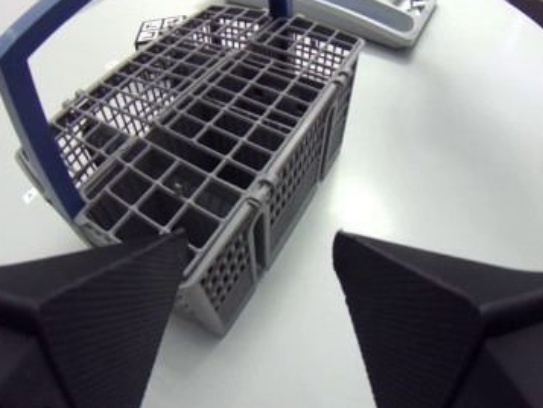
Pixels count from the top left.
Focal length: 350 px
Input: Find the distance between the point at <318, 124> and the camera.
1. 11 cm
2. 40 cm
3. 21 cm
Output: 3
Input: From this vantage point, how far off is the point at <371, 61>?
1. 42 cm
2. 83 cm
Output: 1
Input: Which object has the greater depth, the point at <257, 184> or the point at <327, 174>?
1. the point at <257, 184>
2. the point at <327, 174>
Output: 2
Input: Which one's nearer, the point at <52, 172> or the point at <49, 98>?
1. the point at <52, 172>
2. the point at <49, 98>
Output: 1
